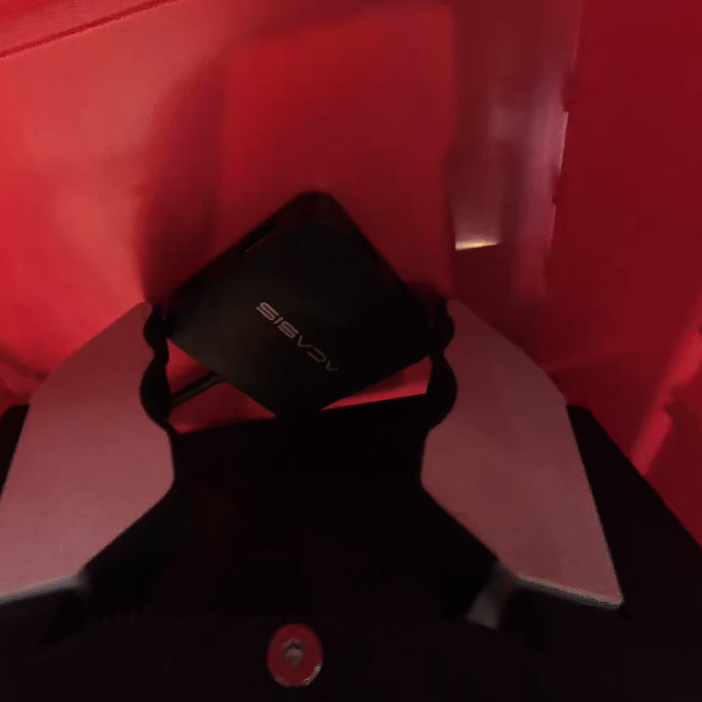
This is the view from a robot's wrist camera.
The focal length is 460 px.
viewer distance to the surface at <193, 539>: 0.145 metres
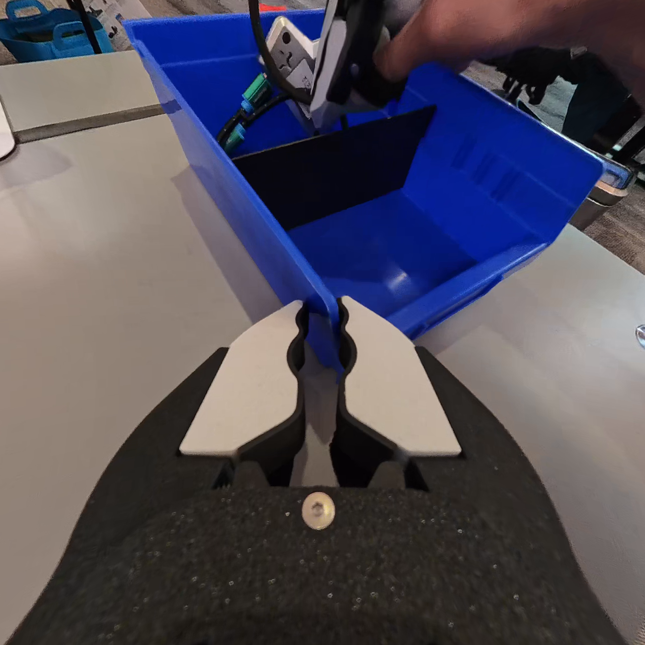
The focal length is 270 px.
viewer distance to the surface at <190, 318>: 0.203 metres
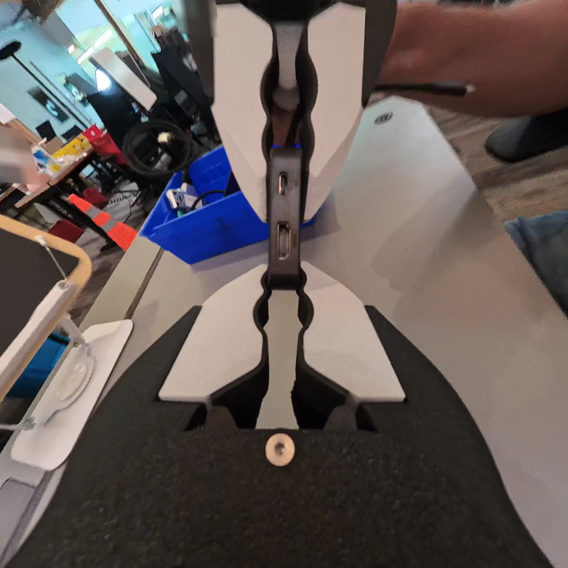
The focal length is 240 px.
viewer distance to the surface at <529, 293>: 0.205 metres
